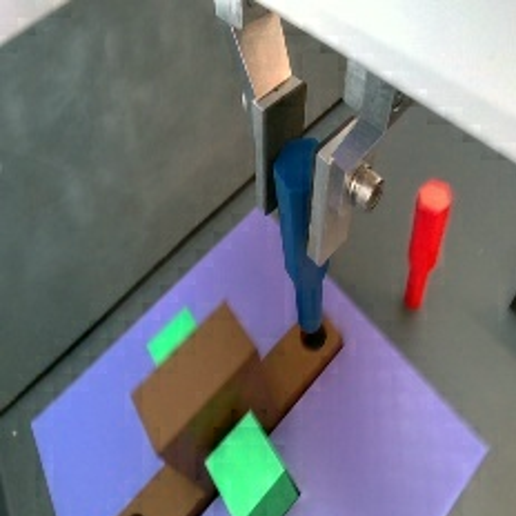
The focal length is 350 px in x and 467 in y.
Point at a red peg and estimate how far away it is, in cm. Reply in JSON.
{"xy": [437, 196], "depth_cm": 24.0}
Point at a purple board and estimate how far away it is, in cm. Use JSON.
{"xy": [376, 457], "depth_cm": 21.8}
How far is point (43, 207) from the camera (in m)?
0.337
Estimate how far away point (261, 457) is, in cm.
17.5
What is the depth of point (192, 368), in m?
0.174
